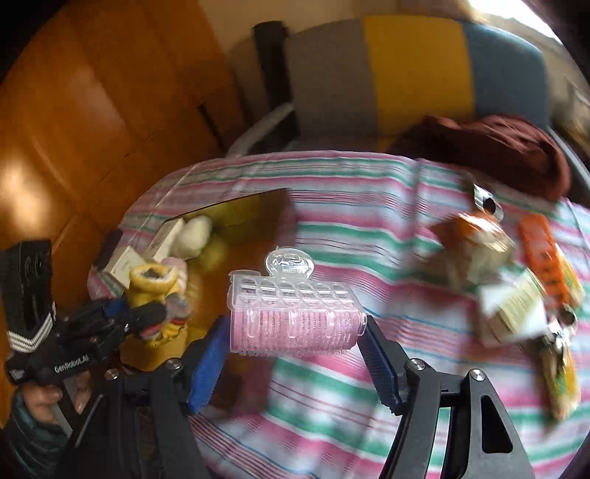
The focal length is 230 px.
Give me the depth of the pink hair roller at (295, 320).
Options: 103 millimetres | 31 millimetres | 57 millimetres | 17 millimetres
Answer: 103 millimetres
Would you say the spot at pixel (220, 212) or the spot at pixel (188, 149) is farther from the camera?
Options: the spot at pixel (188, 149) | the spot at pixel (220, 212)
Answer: the spot at pixel (188, 149)
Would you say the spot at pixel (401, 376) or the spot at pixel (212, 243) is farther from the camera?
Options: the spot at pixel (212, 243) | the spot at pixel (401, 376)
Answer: the spot at pixel (212, 243)
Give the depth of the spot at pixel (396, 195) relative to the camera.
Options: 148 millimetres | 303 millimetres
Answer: 303 millimetres
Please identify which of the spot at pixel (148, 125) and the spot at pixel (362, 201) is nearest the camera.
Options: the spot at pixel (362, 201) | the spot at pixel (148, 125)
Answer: the spot at pixel (362, 201)
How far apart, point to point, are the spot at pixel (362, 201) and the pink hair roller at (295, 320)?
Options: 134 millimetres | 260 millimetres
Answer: 260 millimetres
